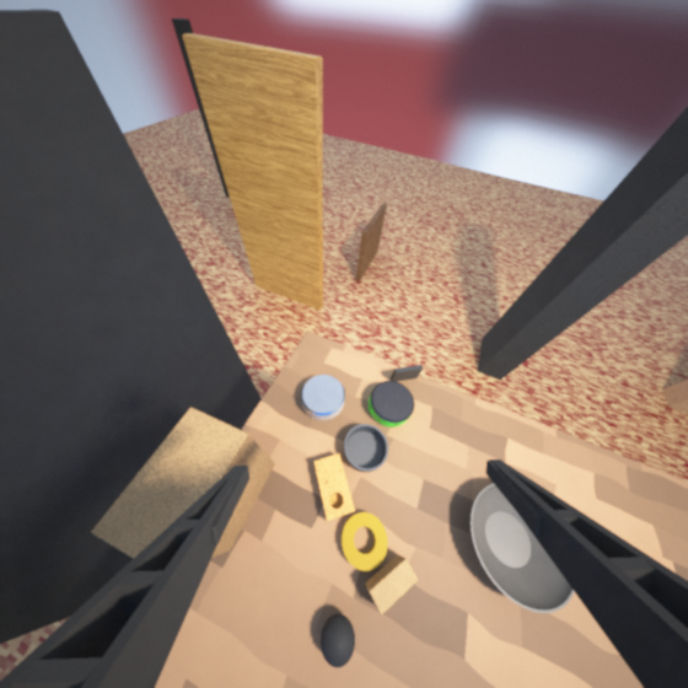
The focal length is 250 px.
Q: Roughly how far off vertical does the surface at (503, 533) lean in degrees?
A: 90
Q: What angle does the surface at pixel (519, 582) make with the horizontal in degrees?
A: 37
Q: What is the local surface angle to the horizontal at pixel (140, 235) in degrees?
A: 90
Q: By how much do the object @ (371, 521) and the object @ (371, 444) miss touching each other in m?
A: 0.056
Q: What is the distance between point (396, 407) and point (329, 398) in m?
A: 0.125
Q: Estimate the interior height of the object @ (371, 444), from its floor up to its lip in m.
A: 0.028
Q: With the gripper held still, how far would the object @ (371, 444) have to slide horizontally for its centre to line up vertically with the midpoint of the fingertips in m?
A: 0.098
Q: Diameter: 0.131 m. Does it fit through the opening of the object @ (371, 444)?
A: Nope.
